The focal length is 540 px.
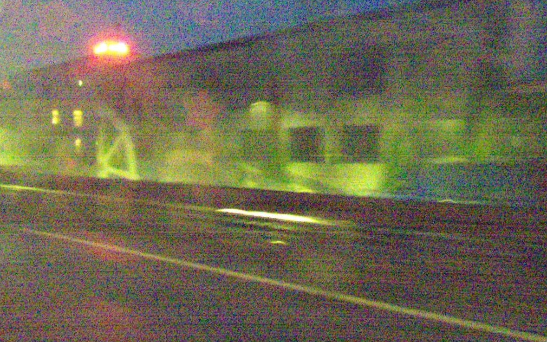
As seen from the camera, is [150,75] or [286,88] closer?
[286,88]

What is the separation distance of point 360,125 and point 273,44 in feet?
32.3

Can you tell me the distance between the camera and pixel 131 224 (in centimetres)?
2192

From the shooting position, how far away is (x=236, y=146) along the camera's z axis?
45018mm

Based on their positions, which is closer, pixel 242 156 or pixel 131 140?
pixel 242 156

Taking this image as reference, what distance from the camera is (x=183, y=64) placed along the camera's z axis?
4876cm

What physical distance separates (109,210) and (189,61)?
3916 centimetres

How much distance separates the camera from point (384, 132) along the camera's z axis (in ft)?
118

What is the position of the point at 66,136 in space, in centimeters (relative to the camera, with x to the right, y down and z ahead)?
(-2674, -428, 6788)

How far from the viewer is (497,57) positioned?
31146 mm

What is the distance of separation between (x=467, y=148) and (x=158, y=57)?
1225 inches

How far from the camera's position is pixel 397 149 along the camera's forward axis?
35643 mm

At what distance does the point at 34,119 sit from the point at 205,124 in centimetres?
3561

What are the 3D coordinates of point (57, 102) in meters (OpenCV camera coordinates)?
(-30.40, -9.33, 73.30)

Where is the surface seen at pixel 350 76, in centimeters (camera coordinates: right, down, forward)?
(522, -634, 3743)

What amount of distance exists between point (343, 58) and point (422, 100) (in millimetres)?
6494

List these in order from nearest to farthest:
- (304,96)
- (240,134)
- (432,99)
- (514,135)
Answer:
(514,135)
(432,99)
(304,96)
(240,134)

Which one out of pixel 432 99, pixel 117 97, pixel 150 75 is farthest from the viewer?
pixel 117 97

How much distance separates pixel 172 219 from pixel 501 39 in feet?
68.4

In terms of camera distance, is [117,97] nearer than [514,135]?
No

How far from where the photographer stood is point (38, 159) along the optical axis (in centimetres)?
6779

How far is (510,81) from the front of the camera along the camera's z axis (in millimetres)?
30798

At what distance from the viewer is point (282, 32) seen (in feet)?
137
